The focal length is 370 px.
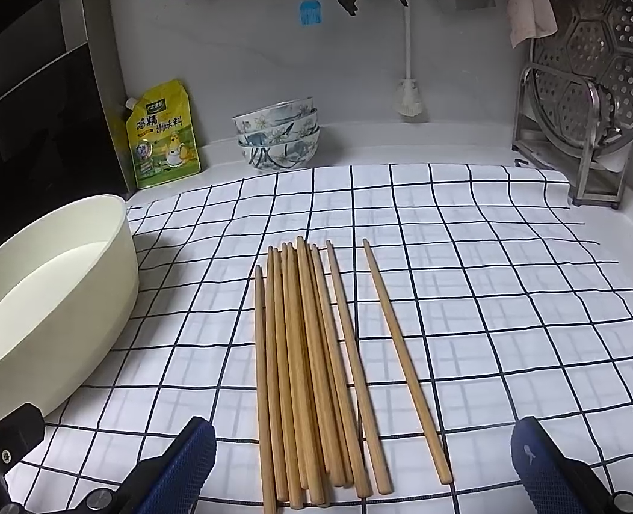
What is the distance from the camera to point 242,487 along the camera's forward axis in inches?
6.74

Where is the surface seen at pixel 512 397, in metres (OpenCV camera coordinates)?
(0.120, 0.084, 0.193)

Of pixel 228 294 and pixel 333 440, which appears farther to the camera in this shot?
pixel 228 294

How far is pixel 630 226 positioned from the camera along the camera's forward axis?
0.346 m

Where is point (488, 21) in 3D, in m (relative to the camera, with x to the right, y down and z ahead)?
(0.251, -0.398, 0.463)

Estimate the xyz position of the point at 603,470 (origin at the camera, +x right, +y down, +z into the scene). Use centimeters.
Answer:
(16.2, 11.4, 13.5)

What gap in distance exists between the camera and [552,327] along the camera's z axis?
234 millimetres

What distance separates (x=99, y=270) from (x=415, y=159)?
457 mm

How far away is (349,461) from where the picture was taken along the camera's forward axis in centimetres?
17.4

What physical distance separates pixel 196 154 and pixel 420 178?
0.383 meters

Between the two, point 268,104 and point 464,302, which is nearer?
point 464,302

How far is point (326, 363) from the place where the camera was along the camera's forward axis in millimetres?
238

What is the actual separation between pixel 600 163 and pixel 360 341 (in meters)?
0.373

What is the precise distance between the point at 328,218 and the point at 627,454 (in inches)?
13.79

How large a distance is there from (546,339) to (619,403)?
2.90 inches

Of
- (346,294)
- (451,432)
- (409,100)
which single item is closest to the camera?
(451,432)

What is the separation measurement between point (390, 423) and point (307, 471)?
5.6cm

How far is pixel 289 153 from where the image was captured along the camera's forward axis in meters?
0.488

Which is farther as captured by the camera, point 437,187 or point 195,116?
point 195,116

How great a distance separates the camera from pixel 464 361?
0.224m

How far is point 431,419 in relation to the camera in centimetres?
19.0

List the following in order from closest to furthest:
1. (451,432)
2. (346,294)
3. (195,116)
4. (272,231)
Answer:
(451,432) < (346,294) < (272,231) < (195,116)

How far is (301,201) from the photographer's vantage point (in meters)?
0.441
